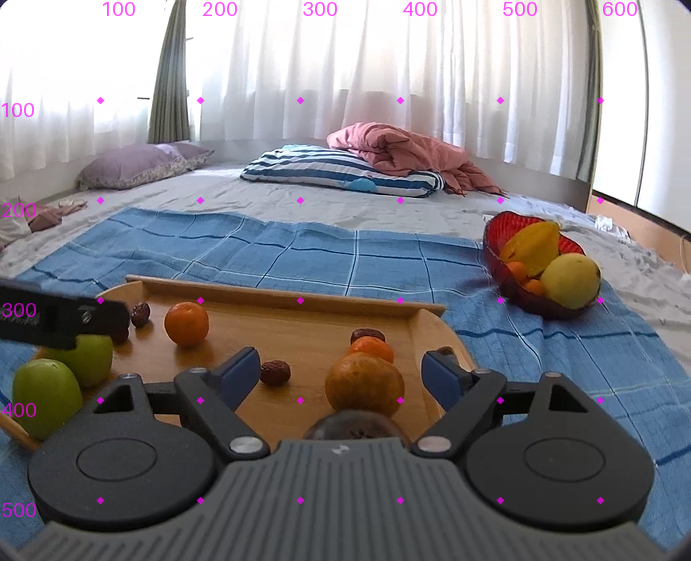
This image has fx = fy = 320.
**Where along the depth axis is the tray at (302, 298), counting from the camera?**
roughly 13.2 in

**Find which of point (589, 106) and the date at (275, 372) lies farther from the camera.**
point (589, 106)

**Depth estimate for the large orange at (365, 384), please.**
roughly 7.5 in

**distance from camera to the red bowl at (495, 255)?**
roughly 16.3 in

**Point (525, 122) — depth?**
roughly 52.2 in

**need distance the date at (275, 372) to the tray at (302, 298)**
roughly 4.5 in

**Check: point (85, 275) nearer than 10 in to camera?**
no

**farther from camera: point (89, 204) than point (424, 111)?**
no

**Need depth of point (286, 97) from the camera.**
roughly 56.5 in

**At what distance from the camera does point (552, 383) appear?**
roughly 3.0 in

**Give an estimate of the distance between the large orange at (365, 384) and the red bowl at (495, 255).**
roughly 12.4 in

